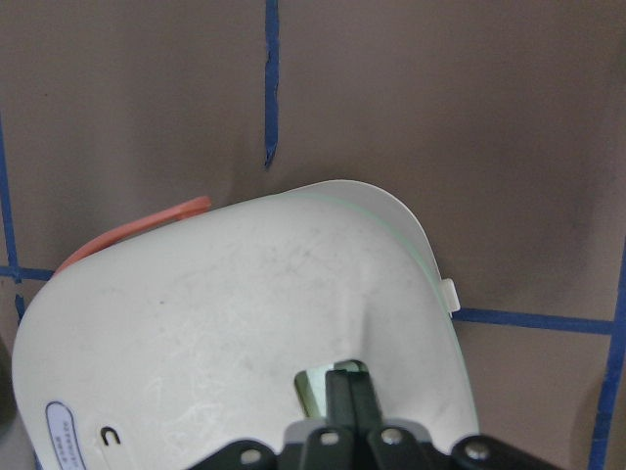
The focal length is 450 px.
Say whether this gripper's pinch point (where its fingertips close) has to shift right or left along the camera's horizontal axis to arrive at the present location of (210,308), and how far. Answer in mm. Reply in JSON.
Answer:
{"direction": "left", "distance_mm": 48}

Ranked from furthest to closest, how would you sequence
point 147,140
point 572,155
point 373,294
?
1. point 147,140
2. point 572,155
3. point 373,294

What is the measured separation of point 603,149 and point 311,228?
0.228 m

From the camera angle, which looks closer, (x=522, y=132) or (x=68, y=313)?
(x=68, y=313)

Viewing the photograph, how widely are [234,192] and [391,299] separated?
220 millimetres

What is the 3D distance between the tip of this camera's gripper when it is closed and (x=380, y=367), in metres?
0.021

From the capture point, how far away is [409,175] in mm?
312

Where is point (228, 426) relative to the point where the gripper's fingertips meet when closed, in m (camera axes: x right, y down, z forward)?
(-0.043, 0.010, 0.003)

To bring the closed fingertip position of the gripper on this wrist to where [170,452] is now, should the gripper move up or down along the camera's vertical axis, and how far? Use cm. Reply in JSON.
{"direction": "down", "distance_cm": 2.3}

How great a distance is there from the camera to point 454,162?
304mm

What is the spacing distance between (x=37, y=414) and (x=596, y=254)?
1.060ft

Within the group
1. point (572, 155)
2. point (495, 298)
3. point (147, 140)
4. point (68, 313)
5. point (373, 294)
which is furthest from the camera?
point (147, 140)

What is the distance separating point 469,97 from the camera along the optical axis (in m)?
0.293

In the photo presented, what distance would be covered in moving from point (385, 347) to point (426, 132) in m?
0.194

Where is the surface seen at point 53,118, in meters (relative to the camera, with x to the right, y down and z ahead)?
(-0.216, -0.092, 0.366)

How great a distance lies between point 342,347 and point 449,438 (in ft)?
0.164

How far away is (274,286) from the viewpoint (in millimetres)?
151

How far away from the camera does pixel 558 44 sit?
276 millimetres

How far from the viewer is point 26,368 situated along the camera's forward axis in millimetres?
183

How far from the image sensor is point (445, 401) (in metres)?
0.153

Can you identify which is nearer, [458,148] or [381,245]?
[381,245]

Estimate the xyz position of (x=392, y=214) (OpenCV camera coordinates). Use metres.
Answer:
(0.045, -0.010, 0.276)

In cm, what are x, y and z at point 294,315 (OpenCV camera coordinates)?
(-0.8, 2.8, 15.1)

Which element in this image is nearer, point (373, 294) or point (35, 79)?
point (373, 294)

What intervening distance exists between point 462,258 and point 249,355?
0.666 ft

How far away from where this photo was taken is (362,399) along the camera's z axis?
5.36 inches

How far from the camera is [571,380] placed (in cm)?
31.5
